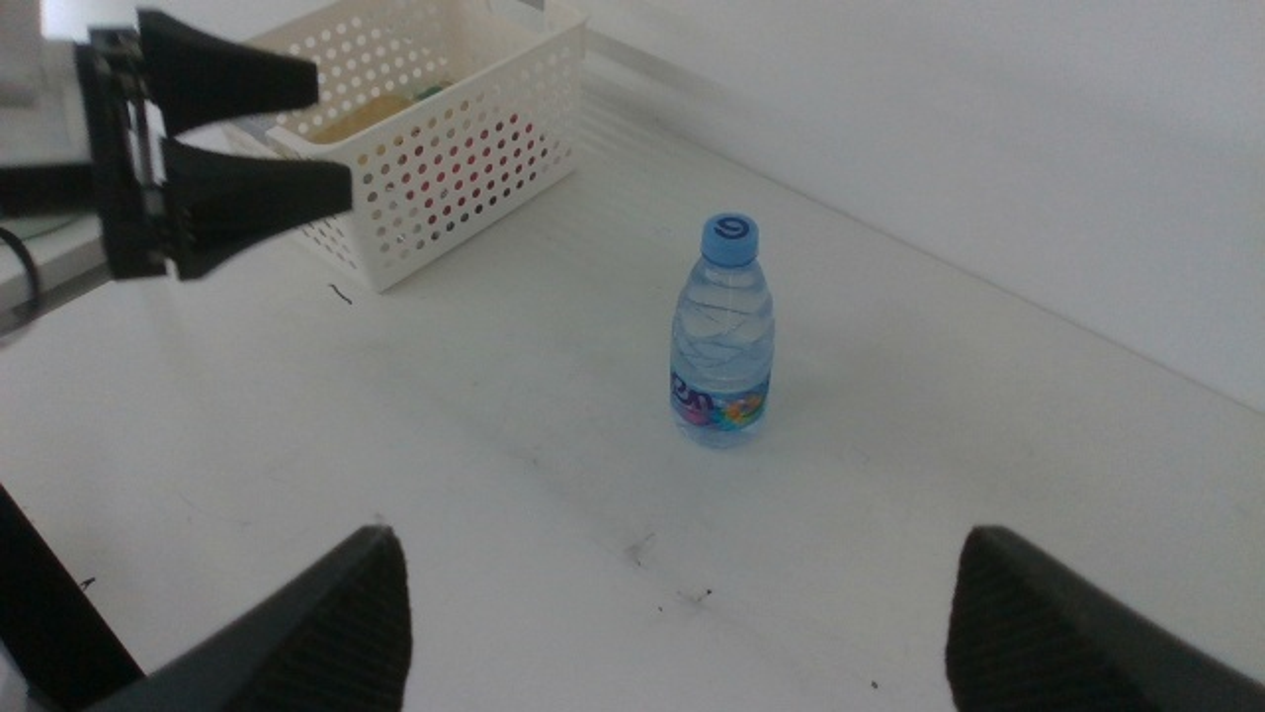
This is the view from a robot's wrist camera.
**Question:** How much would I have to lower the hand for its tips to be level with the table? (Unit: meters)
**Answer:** 0.374 m

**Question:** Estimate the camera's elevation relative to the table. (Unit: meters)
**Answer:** 0.482 m

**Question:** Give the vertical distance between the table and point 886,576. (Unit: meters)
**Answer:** 0.000 m

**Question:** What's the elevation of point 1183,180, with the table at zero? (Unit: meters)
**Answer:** 0.140 m

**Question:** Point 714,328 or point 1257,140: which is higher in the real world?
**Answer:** Point 1257,140

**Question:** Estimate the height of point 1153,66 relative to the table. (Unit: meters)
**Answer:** 0.203 m

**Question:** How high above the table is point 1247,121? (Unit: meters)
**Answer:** 0.192 m

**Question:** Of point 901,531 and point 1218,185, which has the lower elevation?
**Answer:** Point 901,531

